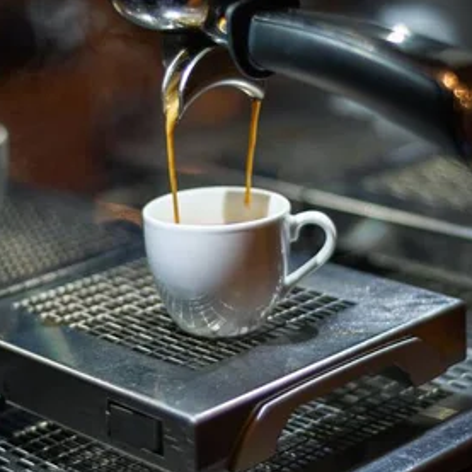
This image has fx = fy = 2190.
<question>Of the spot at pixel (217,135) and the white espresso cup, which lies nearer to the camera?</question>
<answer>the white espresso cup</answer>
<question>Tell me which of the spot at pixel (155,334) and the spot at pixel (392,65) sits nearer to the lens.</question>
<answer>the spot at pixel (392,65)</answer>
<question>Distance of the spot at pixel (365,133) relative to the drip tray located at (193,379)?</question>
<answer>34.3 cm</answer>
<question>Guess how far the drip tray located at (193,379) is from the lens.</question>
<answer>87.9 cm</answer>
